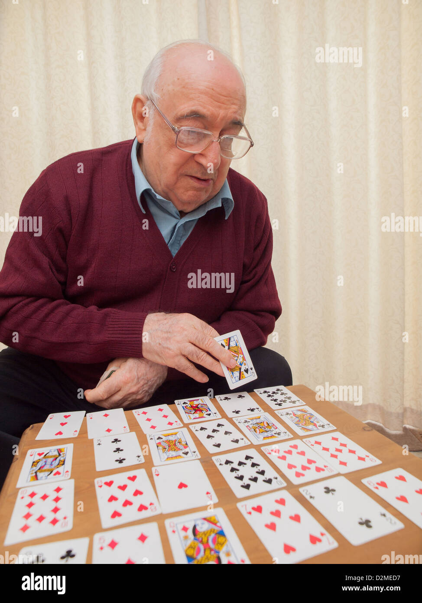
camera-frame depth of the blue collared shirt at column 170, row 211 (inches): 28.6
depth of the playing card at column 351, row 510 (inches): 16.8
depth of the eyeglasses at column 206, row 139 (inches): 25.1
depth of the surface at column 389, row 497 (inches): 17.4
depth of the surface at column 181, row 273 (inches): 27.9
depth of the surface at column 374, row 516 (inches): 16.6
